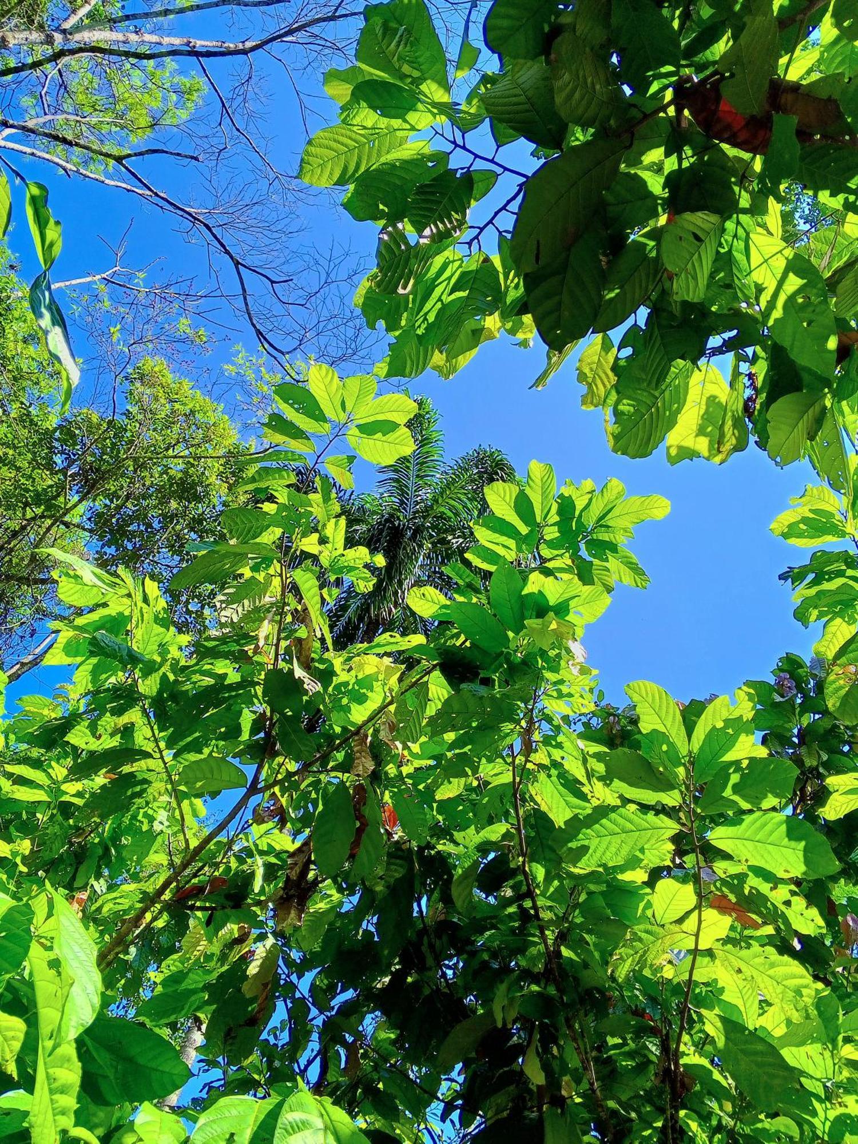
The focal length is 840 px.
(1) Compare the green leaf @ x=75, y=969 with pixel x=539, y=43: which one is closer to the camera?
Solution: The green leaf @ x=75, y=969.
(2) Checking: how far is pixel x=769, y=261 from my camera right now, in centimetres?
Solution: Approximately 153.7cm.
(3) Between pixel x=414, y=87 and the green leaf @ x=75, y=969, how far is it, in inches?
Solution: Approximately 61.7in.
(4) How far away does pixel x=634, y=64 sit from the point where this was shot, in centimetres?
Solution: Approximately 138.6cm.
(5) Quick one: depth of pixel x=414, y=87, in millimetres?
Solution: Approximately 1562mm.
